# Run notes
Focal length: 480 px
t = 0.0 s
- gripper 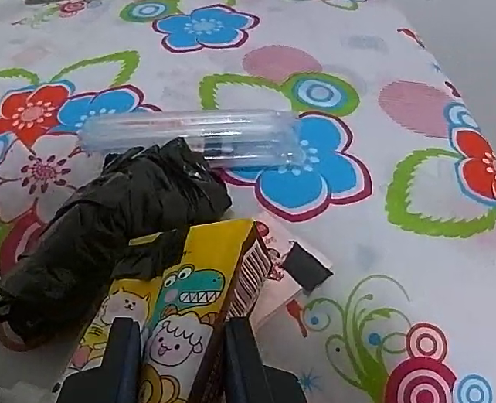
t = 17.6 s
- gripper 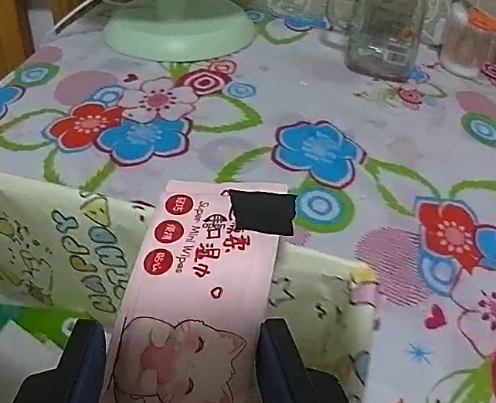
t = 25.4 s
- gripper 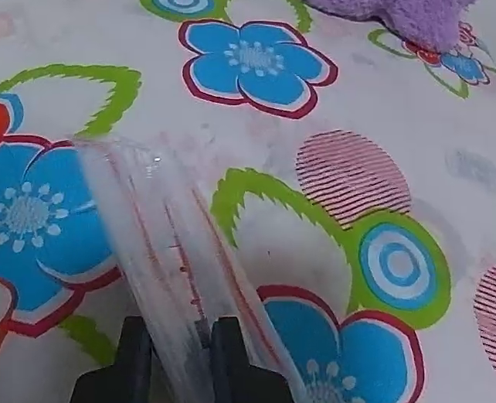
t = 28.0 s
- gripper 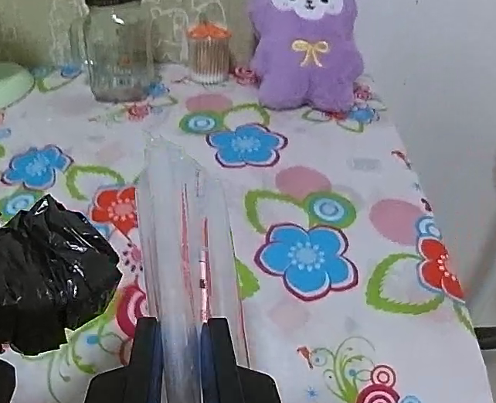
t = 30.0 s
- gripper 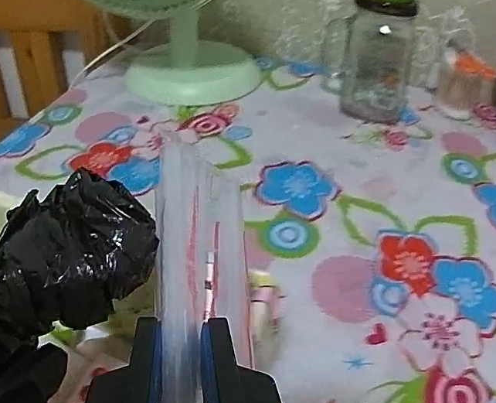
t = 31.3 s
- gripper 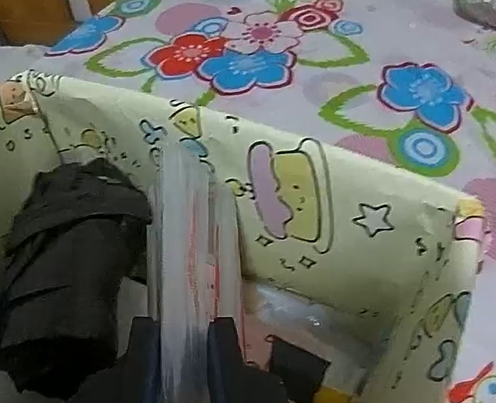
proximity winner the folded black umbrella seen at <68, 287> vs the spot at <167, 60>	folded black umbrella seen at <68, 287>
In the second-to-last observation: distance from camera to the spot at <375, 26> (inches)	18.3
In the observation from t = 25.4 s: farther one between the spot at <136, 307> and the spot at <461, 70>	spot at <461, 70>
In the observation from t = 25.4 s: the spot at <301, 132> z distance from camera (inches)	8.3
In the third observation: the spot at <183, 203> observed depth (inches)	6.2
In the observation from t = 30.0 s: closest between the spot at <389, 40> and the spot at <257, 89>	spot at <389, 40>
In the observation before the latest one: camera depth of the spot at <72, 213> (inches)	5.7
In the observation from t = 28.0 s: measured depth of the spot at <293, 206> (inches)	16.8
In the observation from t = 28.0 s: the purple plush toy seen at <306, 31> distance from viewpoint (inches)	21.6
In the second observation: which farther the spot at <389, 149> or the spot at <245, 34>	spot at <245, 34>
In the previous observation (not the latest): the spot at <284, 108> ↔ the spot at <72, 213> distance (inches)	16.9
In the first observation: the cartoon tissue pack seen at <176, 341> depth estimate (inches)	4.5
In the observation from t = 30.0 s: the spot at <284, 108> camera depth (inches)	21.6
